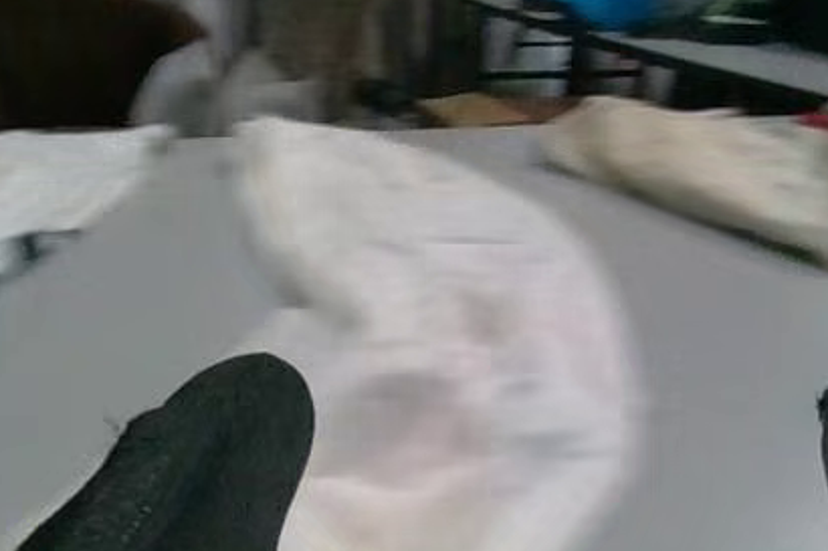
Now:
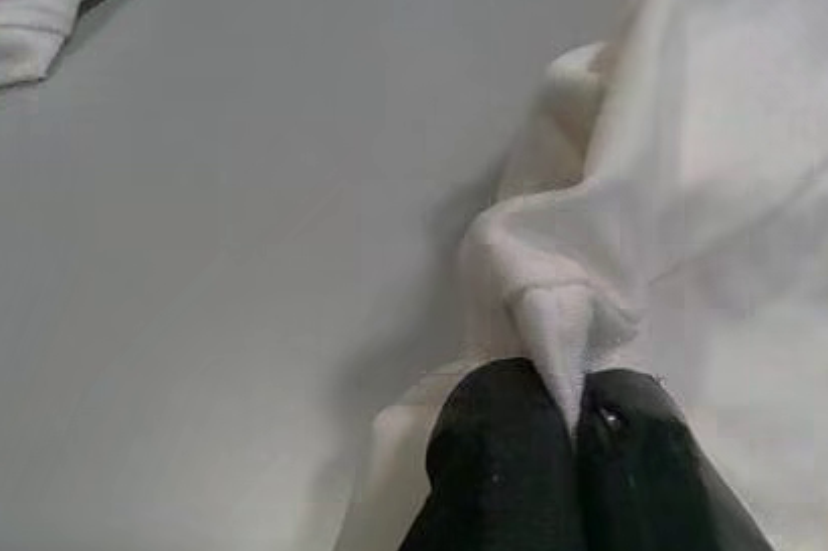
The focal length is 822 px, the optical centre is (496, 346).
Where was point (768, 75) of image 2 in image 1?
hidden
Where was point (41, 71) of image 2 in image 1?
out of view
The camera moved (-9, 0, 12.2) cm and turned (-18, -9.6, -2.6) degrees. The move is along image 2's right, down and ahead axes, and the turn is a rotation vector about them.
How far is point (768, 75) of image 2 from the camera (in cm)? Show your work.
In image 1: hidden, so can't triangulate
Estimated depth: about 14.7 cm
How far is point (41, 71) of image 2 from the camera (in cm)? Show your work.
In image 1: out of view, so can't triangulate
Estimated depth: about 23.3 cm
